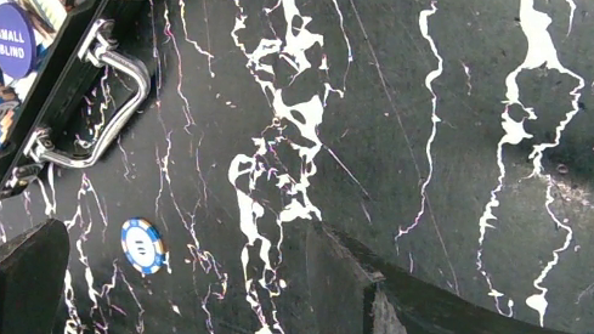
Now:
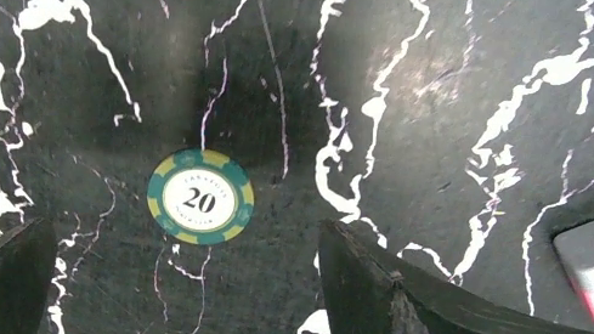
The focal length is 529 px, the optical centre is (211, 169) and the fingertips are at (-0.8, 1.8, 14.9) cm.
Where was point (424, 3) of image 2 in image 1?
[566, 223]
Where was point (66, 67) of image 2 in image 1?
[306, 247]
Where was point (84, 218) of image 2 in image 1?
out of view
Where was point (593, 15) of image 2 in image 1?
out of view
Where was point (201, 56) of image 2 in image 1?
[392, 248]
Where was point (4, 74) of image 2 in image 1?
[270, 247]
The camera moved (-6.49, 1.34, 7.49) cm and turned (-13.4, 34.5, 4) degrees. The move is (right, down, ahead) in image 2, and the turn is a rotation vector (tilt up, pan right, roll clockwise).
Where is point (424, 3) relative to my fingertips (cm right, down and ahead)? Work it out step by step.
Match in image 1: (566, 223)
Lens distortion: small
Without the rotation = (566, 223) rotated by (13.4, -34.5, -4) degrees = (204, 86)
Disparity in x = 204 - 424 = -220 px
Pixels from centre = 204 - 211 = -7 px
Depth = (focal length * move right - pixels from centre * move ahead) / disparity = (529 * (-6.49) - (-7) * 7.49) / (-220) = (-3433.21 - (-52.43)) / (-220) = -3380.78 / (-220) = 15.4 cm
Right of the camera = (x - centre x) * depth / focal length = (424 - 211) * 15.4 / 529 = 6.2 cm
Down from the camera = (y - centre y) * depth / focal length = (3 - 169) * 15.4 / 529 = -4.8 cm
From the fingertips = (right, down, depth) - fingertips = (6.2, -4.8, 15.4) - (-0.8, 1.8, 14.9) = (7.0, -6.6, 0.5) cm
If I closed now, would that point be between the fingertips? no
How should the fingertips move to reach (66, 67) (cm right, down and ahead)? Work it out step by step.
Match in image 1: (306, 247)
Lens distortion: small
Without the rotation = (306, 247) rotated by (13.4, -34.5, -4) degrees = (-28, 125)
Disparity in x = -28 - 66 = -94 px
Pixels from centre = -28 - 211 = -239 px
Depth = (focal length * move right - pixels from centre * move ahead) / disparity = (529 * (-6.49) - (-239) * 7.49) / (-94) = (-3433.21 - (-1790.11)) / (-94) = -1643.1 / (-94) = 17.5 cm
Right of the camera = (x - centre x) * depth / focal length = (66 - 211) * 17.5 / 529 = -4.8 cm
Down from the camera = (y - centre y) * depth / focal length = (67 - 169) * 17.5 / 529 = -3.4 cm
From the fingertips = (right, down, depth) - fingertips = (-4.8, -3.4, 17.5) - (-0.8, 1.8, 14.9) = (-4.0, -5.2, 2.6) cm
If I closed now, would that point be between the fingertips? no
